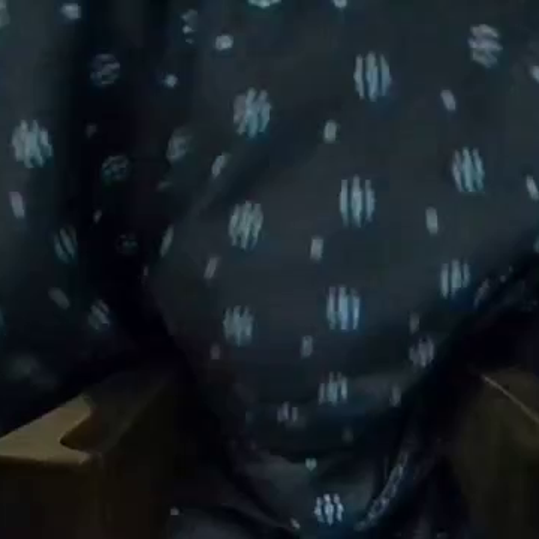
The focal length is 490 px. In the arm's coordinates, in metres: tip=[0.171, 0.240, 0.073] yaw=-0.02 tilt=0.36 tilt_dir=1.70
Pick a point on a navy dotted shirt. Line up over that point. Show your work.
Navy dotted shirt: pixel (345, 256)
Going straight down, the gripper lands at: (317, 358)
Error right in the image ~ 0.003 m
Error up in the image ~ 0.022 m
Image right, in the arm's axes = (cos(yaw), sin(yaw)) = (cos(-0.02), sin(-0.02)) = (1.000, -0.020)
Image up, in the arm's axes = (-sin(yaw), cos(yaw)) = (0.020, 1.000)
Move = error right * image right + error up * image up = 0.003 * (1.000, -0.020) + 0.022 * (0.020, 1.000) = (0.003, 0.022) m
New position = tip + move = (0.171, 0.240) + (0.003, 0.022) = (0.174, 0.262) m
Distance to move = sqrt(0.003**2 + 0.022**2) = 0.022 m
Lined up to begin with (within 0.02 m)? 0.022 >= 0.02, so no
